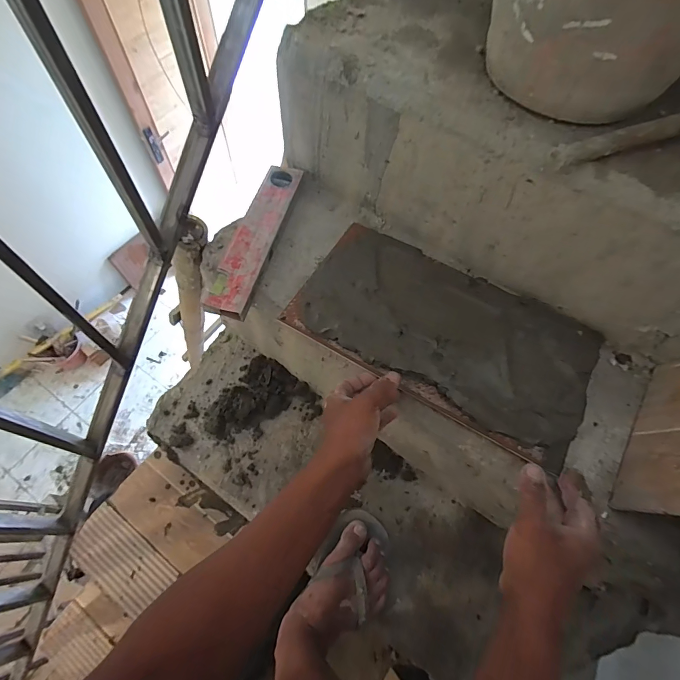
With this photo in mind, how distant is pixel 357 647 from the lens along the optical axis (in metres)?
0.706

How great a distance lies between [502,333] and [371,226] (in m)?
0.268

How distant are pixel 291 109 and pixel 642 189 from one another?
0.460 m

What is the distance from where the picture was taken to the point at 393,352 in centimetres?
49.0

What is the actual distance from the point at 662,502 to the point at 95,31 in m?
2.986

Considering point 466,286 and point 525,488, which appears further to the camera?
point 466,286

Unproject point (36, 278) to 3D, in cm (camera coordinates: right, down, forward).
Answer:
(-30.0, -6.1, 37.0)

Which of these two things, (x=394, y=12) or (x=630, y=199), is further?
(x=394, y=12)

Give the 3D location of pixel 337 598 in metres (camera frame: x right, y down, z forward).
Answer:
(-0.004, 0.364, 0.524)

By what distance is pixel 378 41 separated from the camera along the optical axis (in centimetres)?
47.8

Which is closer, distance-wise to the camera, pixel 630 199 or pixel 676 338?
pixel 630 199

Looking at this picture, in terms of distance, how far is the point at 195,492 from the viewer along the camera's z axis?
30.41 inches

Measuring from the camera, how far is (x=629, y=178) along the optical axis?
15.00 inches

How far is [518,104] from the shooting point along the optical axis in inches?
16.59

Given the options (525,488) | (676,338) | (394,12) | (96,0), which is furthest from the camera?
(96,0)

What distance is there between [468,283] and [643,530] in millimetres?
355

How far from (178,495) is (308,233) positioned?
0.586 meters

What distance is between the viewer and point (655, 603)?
0.446m

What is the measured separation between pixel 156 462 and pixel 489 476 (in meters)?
0.663

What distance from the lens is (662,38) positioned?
0.324 metres

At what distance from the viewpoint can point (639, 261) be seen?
419 millimetres

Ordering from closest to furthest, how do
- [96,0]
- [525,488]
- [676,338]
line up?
[525,488], [676,338], [96,0]

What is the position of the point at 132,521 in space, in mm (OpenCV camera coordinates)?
(-412, 360, 739)
